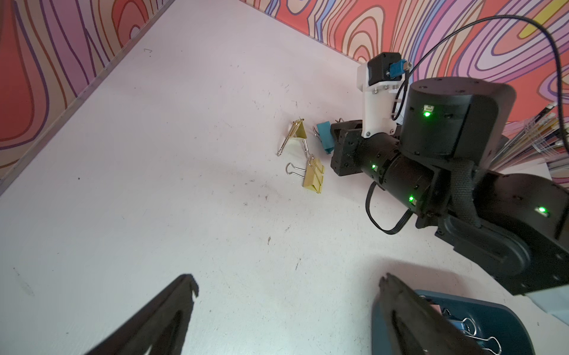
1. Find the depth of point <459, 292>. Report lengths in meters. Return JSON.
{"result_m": 0.366}
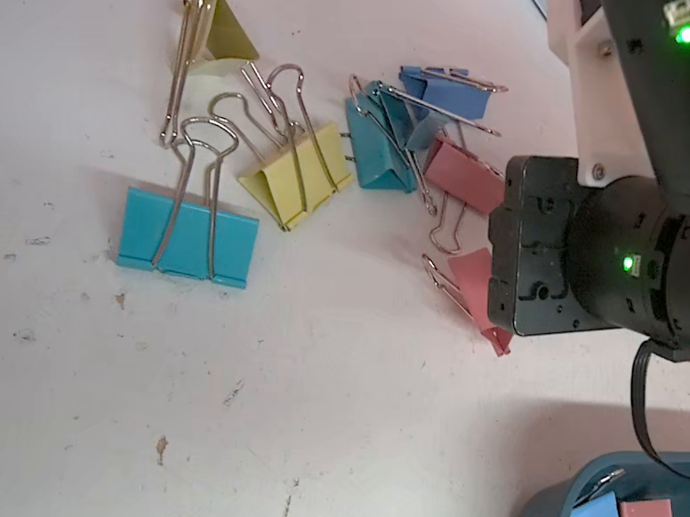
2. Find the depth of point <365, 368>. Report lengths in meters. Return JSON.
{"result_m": 0.319}
